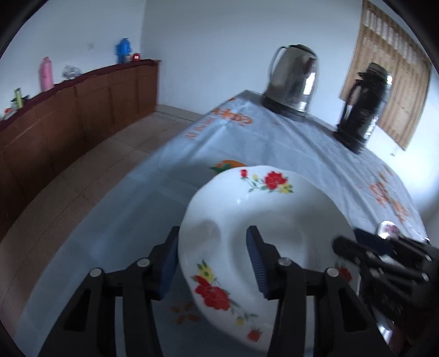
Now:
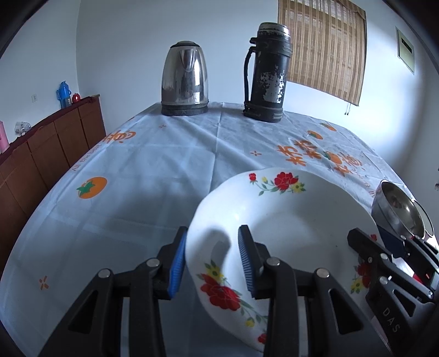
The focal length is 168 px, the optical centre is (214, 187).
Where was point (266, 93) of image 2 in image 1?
[359, 127]
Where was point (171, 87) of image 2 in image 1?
[282, 86]
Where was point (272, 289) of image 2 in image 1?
on the gripper
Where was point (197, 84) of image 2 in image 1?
[306, 93]
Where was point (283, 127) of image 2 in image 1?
[364, 162]
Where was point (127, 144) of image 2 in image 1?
[251, 130]
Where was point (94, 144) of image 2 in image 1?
[144, 107]
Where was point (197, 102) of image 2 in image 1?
[302, 109]
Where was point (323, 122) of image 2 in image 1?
[383, 163]
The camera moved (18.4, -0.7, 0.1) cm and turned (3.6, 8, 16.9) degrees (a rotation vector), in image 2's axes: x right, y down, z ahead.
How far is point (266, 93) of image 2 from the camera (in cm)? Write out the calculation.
Match in image 1: (359, 127)
Lens distortion: too large to triangulate
Depth by eye ≈ 42.1 cm
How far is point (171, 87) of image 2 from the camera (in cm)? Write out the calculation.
Match in image 1: (282, 86)
Lens distortion: too large to triangulate
Depth by eye ≈ 43.3 cm
